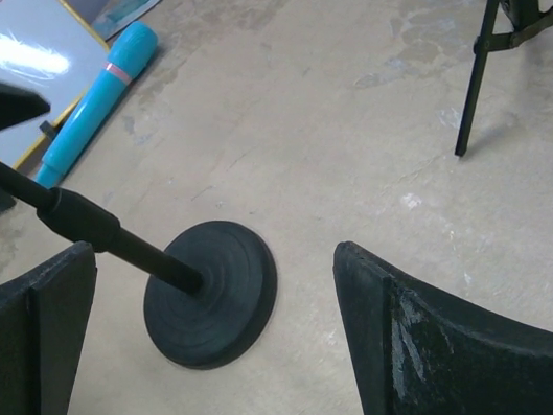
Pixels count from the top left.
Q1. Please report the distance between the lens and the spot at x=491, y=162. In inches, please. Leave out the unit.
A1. 11.2

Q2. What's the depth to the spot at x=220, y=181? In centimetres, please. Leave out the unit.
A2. 38.5

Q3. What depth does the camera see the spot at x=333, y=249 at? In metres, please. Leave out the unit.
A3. 0.306

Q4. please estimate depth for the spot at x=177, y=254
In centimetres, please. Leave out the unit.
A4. 34.4

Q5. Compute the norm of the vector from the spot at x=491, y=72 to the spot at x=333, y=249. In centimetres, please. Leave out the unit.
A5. 15.4

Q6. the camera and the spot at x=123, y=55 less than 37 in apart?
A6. Yep.

